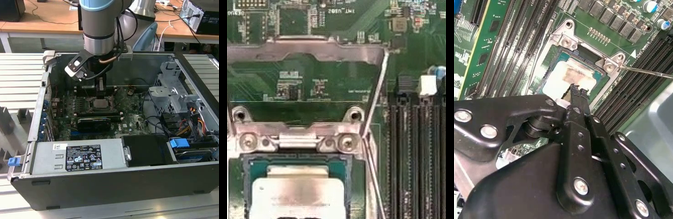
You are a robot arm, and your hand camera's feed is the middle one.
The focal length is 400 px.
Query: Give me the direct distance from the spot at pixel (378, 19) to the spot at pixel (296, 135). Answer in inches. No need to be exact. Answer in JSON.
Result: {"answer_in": 3}
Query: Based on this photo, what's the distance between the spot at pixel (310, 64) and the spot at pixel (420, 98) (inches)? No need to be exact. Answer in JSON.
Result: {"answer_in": 2}
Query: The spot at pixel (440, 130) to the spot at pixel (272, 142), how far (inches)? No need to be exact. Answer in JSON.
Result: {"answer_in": 3}
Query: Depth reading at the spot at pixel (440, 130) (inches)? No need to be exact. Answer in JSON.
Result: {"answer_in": 8}
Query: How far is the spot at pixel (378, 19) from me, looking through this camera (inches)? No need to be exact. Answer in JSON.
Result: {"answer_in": 8}
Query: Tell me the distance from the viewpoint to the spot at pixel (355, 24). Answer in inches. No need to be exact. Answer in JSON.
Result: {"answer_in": 8}
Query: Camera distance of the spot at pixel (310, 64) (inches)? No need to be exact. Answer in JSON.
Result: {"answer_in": 8}
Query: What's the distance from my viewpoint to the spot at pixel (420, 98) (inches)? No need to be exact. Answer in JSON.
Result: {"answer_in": 8}
